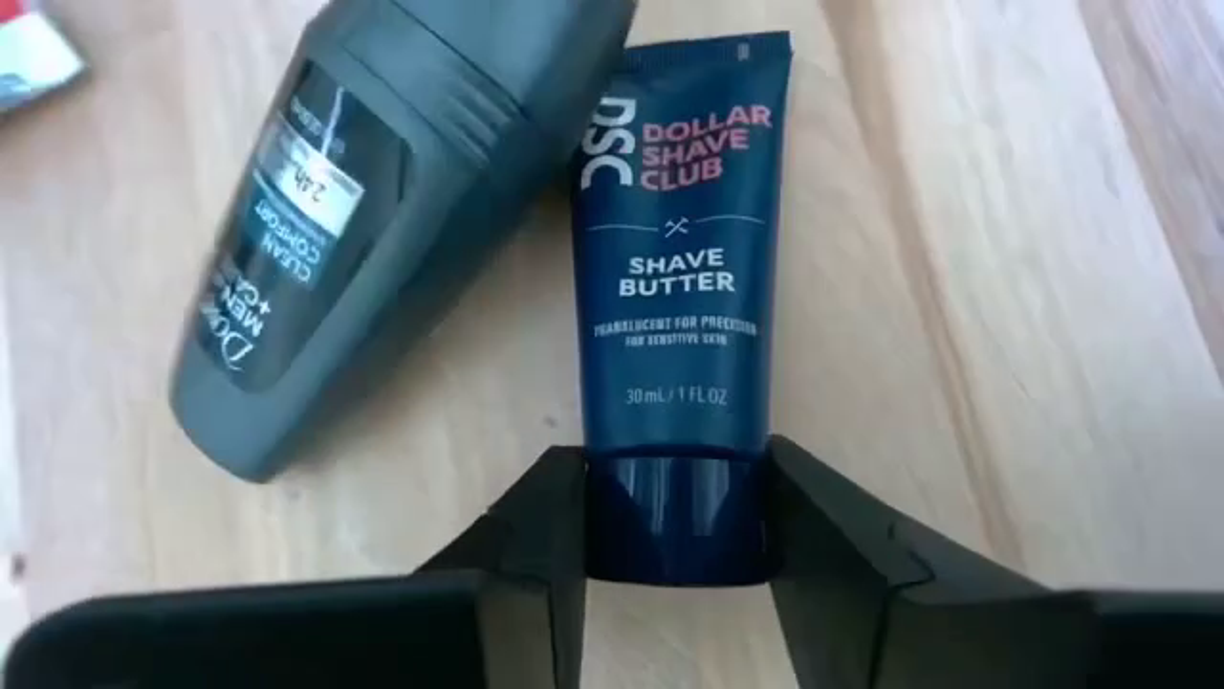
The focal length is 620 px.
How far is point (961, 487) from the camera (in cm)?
11.7
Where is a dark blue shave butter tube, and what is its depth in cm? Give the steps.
Pixel: (668, 305)
Edge pixels: (672, 585), (684, 41)
Size in the image = sqrt((684 - 672)^2 + (585 - 41)^2) = 544 px
Real size: about 9.1 cm
Depth = focal length * real size / size in the image = 620 * 9.1 / 544 = 10.4 cm
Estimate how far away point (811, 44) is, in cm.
12.9
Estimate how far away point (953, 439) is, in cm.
11.8
